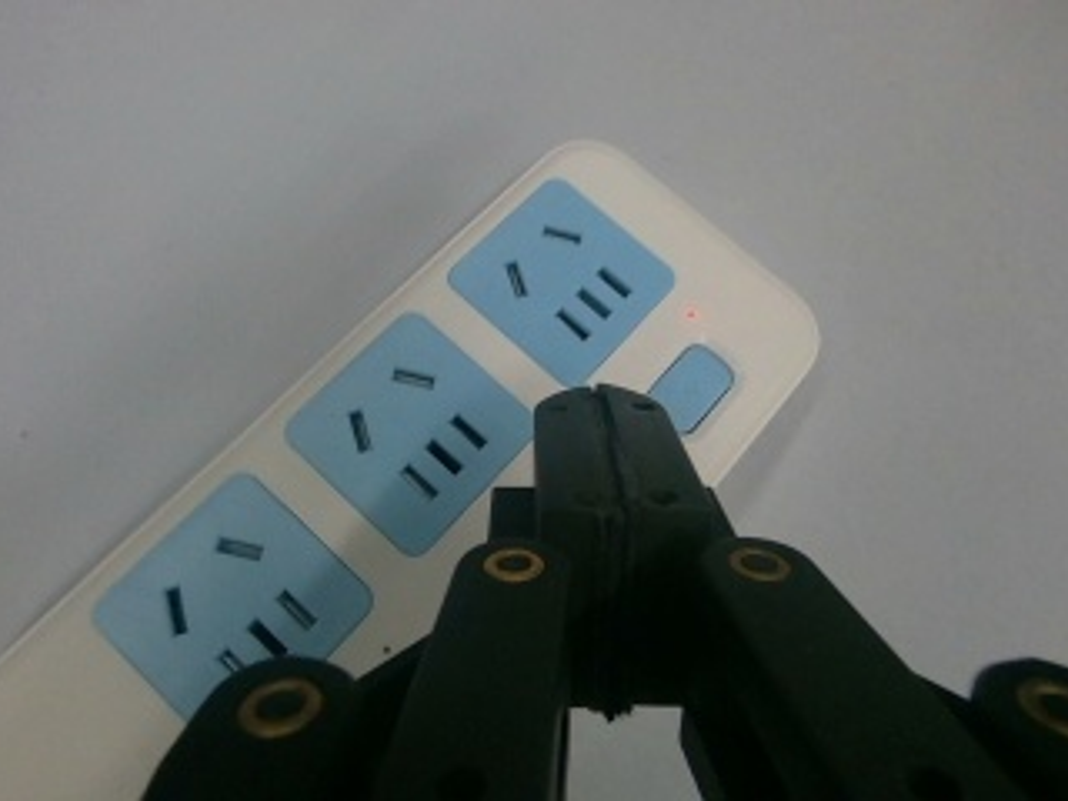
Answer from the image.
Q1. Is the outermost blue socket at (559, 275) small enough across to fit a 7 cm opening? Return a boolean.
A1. True

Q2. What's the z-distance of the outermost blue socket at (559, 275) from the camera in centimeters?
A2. 14.4 cm.

